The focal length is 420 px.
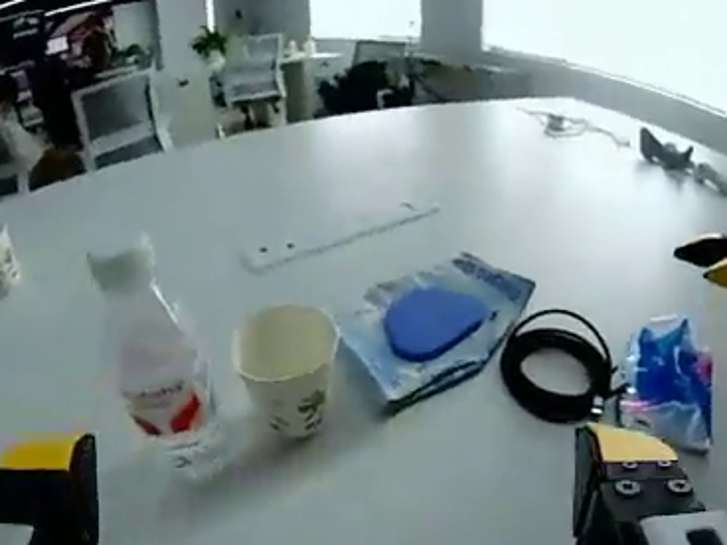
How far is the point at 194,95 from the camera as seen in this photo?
270.6 centimetres

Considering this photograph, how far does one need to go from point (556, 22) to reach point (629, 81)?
0.621 meters

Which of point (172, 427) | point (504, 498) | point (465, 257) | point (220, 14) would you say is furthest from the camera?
point (220, 14)

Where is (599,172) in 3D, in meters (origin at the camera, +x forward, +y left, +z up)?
(0.808, -0.530, 0.214)

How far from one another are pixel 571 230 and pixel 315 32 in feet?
14.146

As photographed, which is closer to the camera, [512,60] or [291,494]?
[291,494]

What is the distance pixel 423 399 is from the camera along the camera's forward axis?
1.063 ft

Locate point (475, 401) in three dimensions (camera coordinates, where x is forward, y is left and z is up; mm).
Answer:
(321, -92, -105)

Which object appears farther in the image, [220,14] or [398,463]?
[220,14]

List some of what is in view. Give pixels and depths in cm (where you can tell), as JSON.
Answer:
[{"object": "blue tissue pack", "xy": [670, 384], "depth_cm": 28.4}, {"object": "coiled black cable", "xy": [556, 364]}, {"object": "white power strip", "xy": [338, 235], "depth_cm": 54.5}, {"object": "paper cup", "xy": [287, 366]}, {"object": "clear water bottle", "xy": [157, 366]}, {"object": "clear bag", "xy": [437, 324]}]

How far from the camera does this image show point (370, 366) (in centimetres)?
32.5

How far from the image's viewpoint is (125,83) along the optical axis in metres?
1.669

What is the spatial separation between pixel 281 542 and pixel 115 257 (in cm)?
19.5

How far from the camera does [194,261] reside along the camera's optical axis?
486 mm

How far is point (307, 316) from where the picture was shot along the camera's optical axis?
289 mm

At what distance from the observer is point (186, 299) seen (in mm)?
423

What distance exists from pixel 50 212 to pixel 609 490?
862 millimetres

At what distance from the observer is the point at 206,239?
20.98 inches
